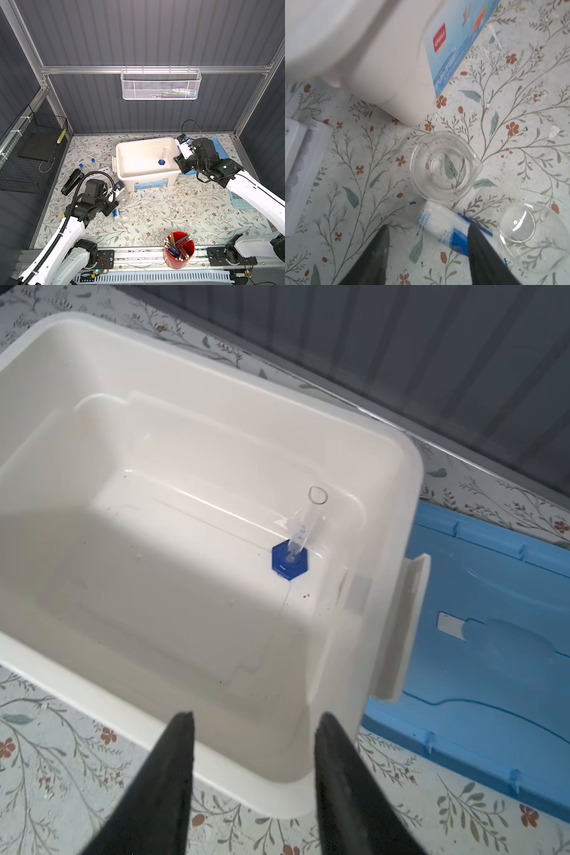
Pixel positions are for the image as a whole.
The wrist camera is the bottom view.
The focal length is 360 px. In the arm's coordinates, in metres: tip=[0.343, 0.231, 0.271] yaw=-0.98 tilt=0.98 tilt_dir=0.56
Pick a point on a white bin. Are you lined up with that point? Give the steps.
White bin: at (14, 439)
Where the gripper would land if it went straight down: (239, 741)
Gap right in the picture: about -0.191 m
Gap up in the picture: about 0.205 m
Picture right, in the arm's axes = (cos(yaw), sin(yaw)) = (cos(-0.98), sin(-0.98)) = (0.557, -0.830)
Picture up, in the arm's axes = (-sin(yaw), cos(yaw)) = (0.830, 0.557)
Move = gap right * picture right + gap up * picture up = -0.191 * (0.557, -0.830) + 0.205 * (0.830, 0.557) = (0.064, 0.273) m
New position = tip + move = (0.343, 0.231) + (0.064, 0.273) = (0.407, 0.504) m
Distance to move = sqrt(0.064^2 + 0.273^2) = 0.280 m
Lined up (within 0.02 m)? 0.280 >= 0.02, so no
